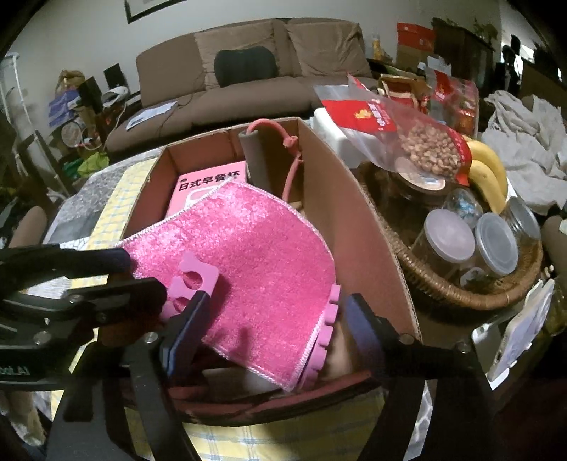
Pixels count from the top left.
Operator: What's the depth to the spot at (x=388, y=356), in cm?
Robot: 6.2
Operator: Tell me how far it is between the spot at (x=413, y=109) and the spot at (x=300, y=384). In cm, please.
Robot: 38.1
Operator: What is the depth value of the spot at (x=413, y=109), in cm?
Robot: 25.0
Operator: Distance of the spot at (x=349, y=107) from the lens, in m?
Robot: 0.225
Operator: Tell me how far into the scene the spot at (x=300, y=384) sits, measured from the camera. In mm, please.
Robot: 133
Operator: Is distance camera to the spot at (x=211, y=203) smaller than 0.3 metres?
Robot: Yes
